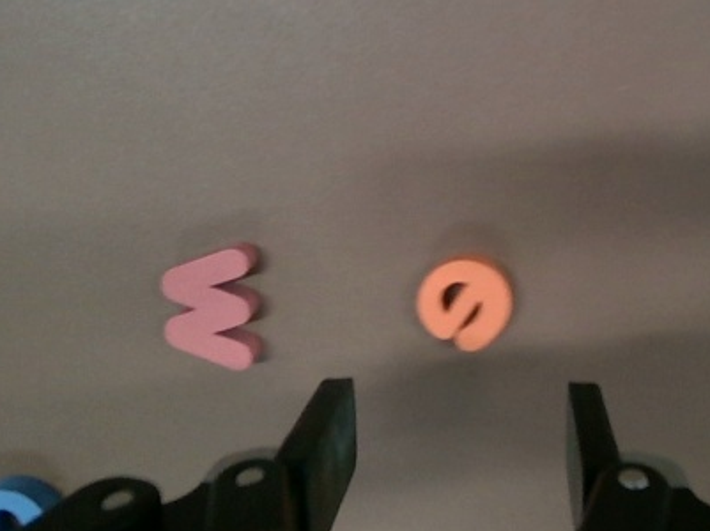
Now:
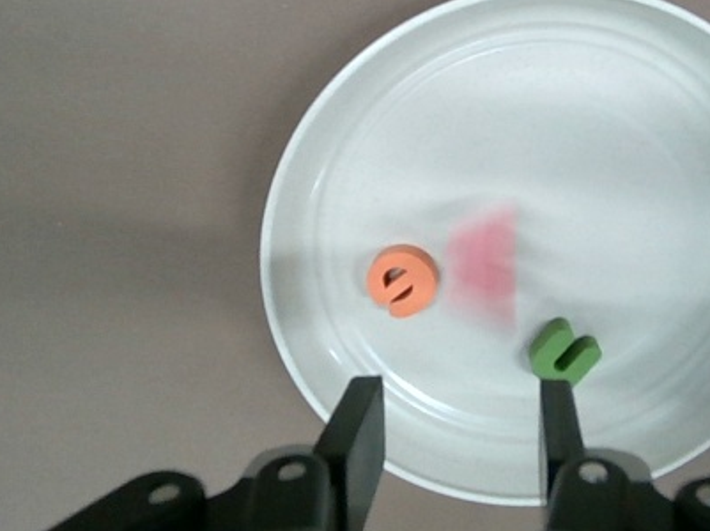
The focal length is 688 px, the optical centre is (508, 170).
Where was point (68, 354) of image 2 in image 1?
[648, 275]
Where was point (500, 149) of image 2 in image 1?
out of view
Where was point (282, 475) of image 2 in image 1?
on the gripper
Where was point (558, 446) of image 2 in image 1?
on the gripper
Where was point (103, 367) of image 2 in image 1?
[694, 282]
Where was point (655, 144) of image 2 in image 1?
out of view
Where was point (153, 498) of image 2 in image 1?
on the gripper
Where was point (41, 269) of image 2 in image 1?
[606, 161]
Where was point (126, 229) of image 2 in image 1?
[706, 75]
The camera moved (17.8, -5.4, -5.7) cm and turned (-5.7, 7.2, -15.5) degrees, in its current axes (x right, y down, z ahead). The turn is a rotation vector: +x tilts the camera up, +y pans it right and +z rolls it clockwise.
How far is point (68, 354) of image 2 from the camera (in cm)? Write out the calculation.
In image 1: (648, 275)
Lens distortion: small
With the camera's turn undone = (648, 275) rotated by (5.7, -7.2, 15.5) degrees = (537, 227)
Shift in x = 537 − 68 = 469 px
Pixels from centre = 537 − 508 = 29 px
Depth = (focal length × move right − pixels from centre × move ahead) ÷ shift = (688 × 17.8 − 29 × (-5.7)) ÷ 469 = (12246.4 − (-165.3)) ÷ 469 = 12411.7 ÷ 469 = 26.5 cm
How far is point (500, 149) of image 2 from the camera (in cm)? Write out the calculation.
In image 1: out of view, so can't triangulate
Estimated depth ≈ 24.5 cm
